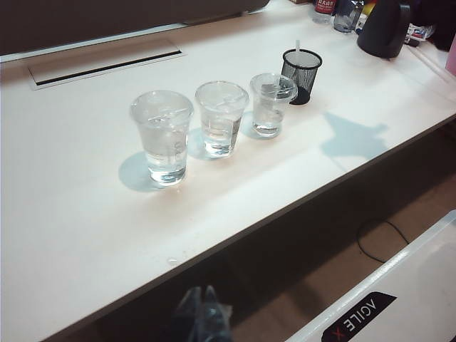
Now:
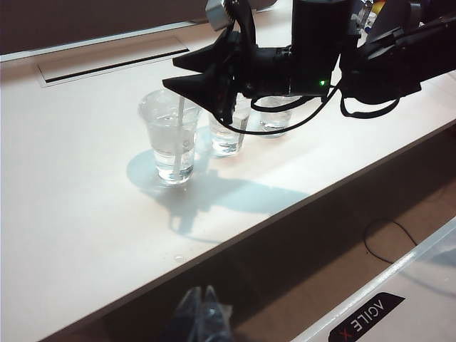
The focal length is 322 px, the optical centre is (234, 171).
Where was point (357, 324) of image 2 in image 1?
[349, 324]
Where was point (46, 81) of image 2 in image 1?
[37, 84]
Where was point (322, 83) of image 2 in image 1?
moved
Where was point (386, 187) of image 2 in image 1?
[379, 187]
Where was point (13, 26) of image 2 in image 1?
[3, 28]
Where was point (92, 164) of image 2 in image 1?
[85, 167]
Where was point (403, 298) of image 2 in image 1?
[395, 297]
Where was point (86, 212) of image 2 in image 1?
[78, 215]
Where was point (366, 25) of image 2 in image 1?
[357, 26]
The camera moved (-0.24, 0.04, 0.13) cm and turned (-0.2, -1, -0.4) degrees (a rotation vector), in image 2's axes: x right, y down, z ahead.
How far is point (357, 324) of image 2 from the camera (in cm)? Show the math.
Same point in image 1: (349, 324)
Lens distortion: small
Without the rotation = (349, 324) rotated by (0.2, 1, 0.4) degrees = (354, 324)
Parallax in x = 354 - 357 = -3 px, too small to triangulate
Depth by eye ≈ 44.3 cm
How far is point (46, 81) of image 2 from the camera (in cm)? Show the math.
Same point in image 1: (37, 84)
Lens distortion: small
Without the rotation = (37, 84) rotated by (0.2, 1, 0.4) degrees = (45, 82)
Parallax in x = 45 - 46 = -1 px, too small to triangulate
Depth by eye ≈ 75.9 cm
